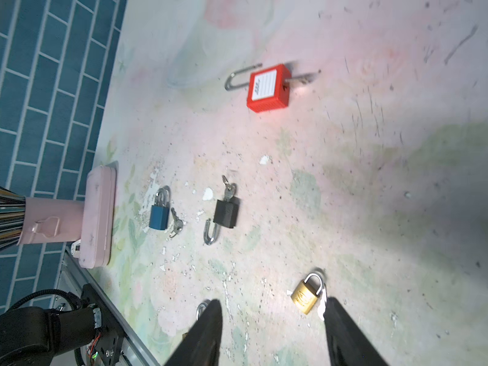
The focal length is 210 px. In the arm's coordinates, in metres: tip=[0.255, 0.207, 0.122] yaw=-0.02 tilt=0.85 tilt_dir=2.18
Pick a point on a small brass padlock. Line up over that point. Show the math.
Small brass padlock: pixel (306, 296)
Spot straight below the gripper: (337, 272)
Gap right in the picture ≈ -0.028 m
Gap up in the picture ≈ -0.021 m
Picture right, in the arm's axes = (cos(yaw), sin(yaw)) = (cos(-0.02), sin(-0.02)) = (1.000, -0.020)
Picture up, in the arm's axes = (-sin(yaw), cos(yaw)) = (0.020, 1.000)
Move = gap right × picture right + gap up × picture up = -0.028 × (1.000, -0.020) + (-0.021) × (0.020, 1.000) = (-0.028, -0.020) m
Goal = tip + move = (0.255, 0.207) + (-0.028, -0.020) = (0.227, 0.187) m
Length of the move = √((-0.028)² + (-0.020)²) = 0.034 m
Lined up before moving (within 0.02 m)? 0.034 ≥ 0.02, so no
